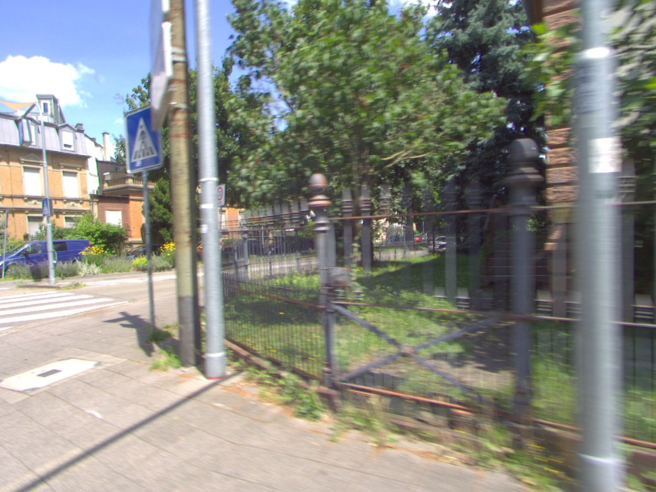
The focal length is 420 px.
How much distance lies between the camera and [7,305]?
9.68m

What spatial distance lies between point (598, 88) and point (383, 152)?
3355mm

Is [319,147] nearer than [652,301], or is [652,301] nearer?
[652,301]

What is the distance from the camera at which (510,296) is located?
25.3ft

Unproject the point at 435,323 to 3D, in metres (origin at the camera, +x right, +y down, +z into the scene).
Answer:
(1.41, 0.98, 5.60)

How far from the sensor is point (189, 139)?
4.26 metres

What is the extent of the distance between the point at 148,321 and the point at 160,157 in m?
2.98

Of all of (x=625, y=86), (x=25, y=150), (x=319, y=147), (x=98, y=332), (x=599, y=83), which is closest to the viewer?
(x=599, y=83)

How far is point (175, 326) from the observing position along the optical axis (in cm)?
627

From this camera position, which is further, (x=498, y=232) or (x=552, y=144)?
(x=498, y=232)

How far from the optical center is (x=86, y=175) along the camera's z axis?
31366mm

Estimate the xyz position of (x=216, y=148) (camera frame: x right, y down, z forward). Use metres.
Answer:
(-1.04, -0.87, 3.90)

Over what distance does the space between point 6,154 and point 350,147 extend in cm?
3102

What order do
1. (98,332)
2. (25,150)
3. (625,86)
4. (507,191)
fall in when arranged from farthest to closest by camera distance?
(25,150), (507,191), (98,332), (625,86)

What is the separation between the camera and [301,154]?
4.59 m

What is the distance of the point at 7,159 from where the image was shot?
88.3 ft

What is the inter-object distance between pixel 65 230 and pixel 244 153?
2788 centimetres

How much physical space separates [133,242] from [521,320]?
34.4 m

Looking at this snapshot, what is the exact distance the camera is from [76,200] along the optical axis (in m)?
30.6

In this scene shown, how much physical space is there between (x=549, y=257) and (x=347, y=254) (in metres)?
6.06

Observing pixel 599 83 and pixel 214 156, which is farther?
pixel 214 156

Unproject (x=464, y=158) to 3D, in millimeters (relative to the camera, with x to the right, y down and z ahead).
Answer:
(1784, -1098, 5618)

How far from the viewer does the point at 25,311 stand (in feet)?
29.3
